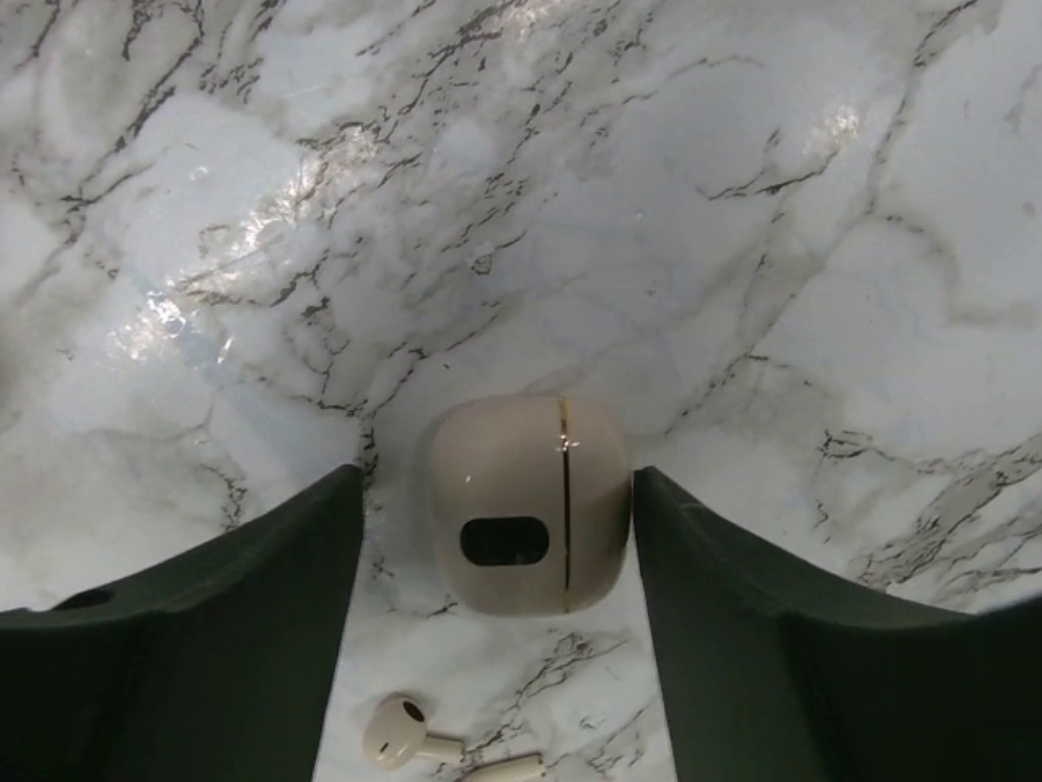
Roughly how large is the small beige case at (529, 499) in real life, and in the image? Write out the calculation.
True size ≈ 5.0 cm
Edge pixels: (529, 396), (529, 615)
Size in pixels = 615 - 396 = 219 px
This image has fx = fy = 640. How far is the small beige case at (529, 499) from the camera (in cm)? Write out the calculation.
Distance = focal length · true size / size in pixels = 640 · 5.0 / 219 = 14.6 cm
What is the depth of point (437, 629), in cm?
17.2
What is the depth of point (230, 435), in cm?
14.6
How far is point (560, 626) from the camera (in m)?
0.175
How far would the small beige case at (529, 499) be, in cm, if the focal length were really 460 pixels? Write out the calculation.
Distance = focal length · true size / size in pixels = 460 · 5.0 / 219 = 10.5 cm
